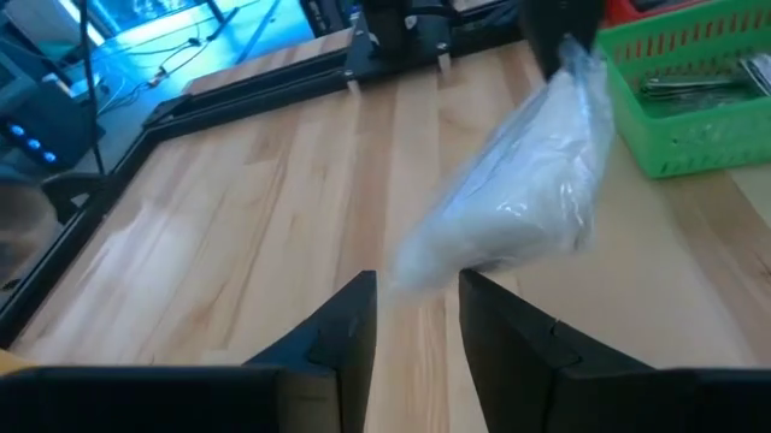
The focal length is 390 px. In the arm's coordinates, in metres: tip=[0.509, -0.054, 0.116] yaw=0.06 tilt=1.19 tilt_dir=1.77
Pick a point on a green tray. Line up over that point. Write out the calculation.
Green tray: at (692, 41)
Where the gripper would land: (424, 288)
Error right in the picture: about 0.189 m
Error up in the picture: about 0.216 m
Picture right, in the arm's axes = (cos(yaw), sin(yaw)) = (cos(0.06), sin(0.06)) = (0.998, 0.060)
Picture up, in the arm's axes = (-sin(yaw), cos(yaw)) = (-0.060, 0.998)
Move = error right * picture right + error up * picture up = 0.189 * (0.998, 0.060) + 0.216 * (-0.060, 0.998) = (0.176, 0.227) m
Target = tip + move = (0.509, -0.054) + (0.176, 0.227) = (0.685, 0.173) m
Distance to move = sqrt(0.176^2 + 0.227^2) = 0.287 m
Lined up before moving (within 0.02 m)? 0.287 >= 0.02, so no
